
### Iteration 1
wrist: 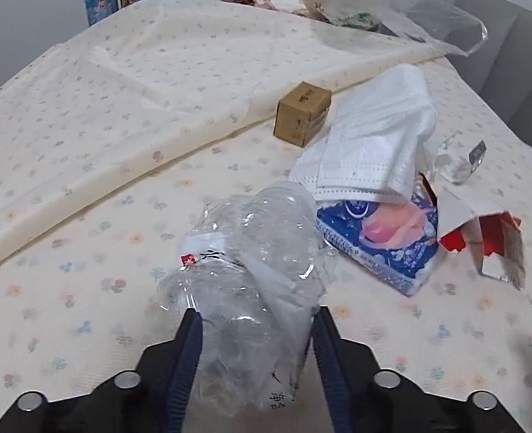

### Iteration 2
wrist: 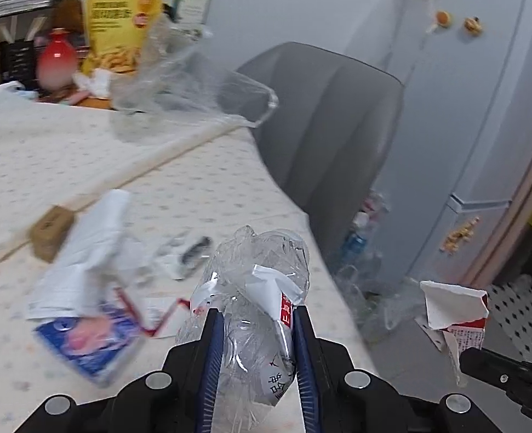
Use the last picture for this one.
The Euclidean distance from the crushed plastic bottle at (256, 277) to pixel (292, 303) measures 0.016 meters.
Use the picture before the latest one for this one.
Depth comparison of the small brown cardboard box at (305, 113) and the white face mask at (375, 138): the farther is the small brown cardboard box.
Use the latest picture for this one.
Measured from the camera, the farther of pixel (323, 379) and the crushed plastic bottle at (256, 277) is the crushed plastic bottle at (256, 277).
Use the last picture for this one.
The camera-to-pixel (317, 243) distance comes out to 0.747 meters.
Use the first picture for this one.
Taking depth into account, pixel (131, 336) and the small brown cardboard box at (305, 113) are 0.177 meters apart.
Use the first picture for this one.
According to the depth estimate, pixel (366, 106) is 0.201 meters from the camera.
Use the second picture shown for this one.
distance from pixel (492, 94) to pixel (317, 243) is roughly 0.699 meters
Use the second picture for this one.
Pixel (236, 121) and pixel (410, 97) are 0.807 meters apart.
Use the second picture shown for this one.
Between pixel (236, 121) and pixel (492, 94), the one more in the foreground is pixel (236, 121).
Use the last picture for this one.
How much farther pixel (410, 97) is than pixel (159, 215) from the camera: 0.727 meters.
